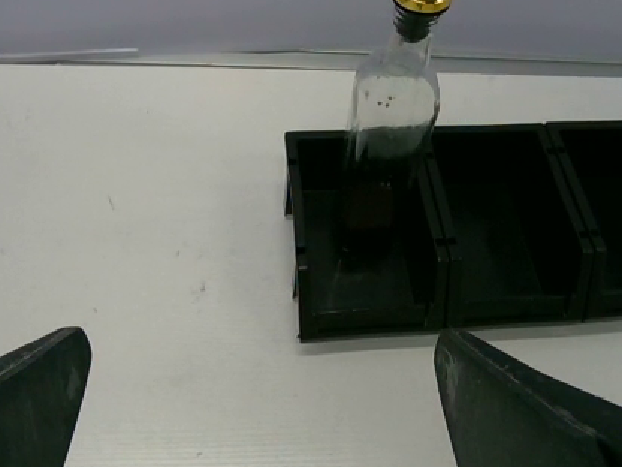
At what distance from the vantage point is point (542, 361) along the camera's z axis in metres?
0.508

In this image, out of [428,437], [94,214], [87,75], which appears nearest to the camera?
[428,437]

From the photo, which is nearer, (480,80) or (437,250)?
(437,250)

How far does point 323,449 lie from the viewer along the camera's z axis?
0.453 m

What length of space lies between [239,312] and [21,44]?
43.6 centimetres

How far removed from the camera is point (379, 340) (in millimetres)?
508

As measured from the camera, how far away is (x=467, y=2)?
67.4 centimetres

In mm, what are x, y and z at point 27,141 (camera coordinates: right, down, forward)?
(-298, -96, 606)

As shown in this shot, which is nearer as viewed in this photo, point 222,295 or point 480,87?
point 222,295

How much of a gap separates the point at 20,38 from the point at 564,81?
639 mm

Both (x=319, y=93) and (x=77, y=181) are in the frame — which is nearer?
(x=77, y=181)

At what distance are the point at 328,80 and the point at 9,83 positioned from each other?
35.9cm

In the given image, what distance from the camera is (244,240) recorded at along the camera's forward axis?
55.6 cm

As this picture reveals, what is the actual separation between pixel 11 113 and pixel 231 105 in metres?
0.238

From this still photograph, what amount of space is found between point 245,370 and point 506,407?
1.315 ft

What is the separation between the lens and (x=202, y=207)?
1.885ft

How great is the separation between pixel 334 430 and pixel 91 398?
0.199m

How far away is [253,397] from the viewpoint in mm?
472

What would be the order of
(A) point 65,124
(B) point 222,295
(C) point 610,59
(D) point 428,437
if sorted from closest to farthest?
(D) point 428,437, (B) point 222,295, (A) point 65,124, (C) point 610,59

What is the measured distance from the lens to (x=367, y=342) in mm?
507

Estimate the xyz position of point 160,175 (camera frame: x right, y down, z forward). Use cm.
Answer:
(-15.3, -5.8, 59.2)

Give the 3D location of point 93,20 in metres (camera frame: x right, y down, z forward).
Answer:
(-0.248, -0.242, 0.666)

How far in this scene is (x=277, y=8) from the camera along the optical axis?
0.669 metres
